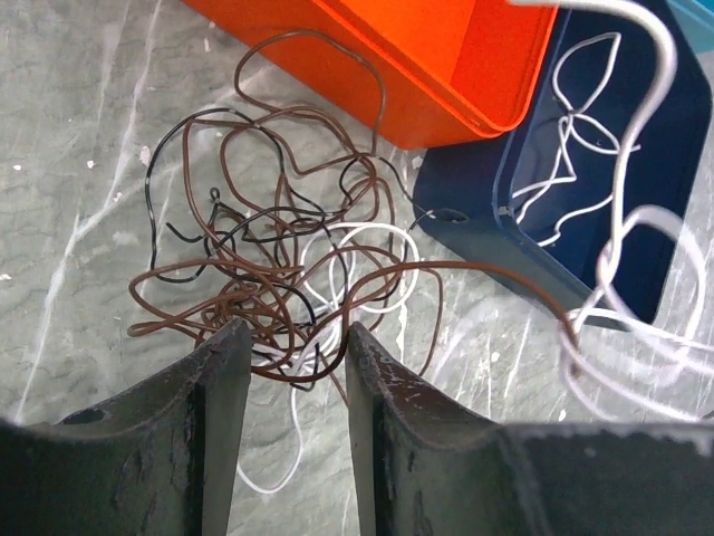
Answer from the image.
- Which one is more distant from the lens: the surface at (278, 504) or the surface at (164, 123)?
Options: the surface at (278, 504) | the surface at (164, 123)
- the surface at (278, 504)
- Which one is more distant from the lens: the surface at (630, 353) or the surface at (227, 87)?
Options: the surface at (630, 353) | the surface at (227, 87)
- the surface at (630, 353)
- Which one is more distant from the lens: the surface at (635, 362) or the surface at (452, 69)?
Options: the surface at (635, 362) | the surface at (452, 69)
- the surface at (635, 362)
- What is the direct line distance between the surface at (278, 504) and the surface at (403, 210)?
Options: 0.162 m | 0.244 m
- 0.162 m
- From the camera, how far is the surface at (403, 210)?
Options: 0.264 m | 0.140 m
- 0.264 m
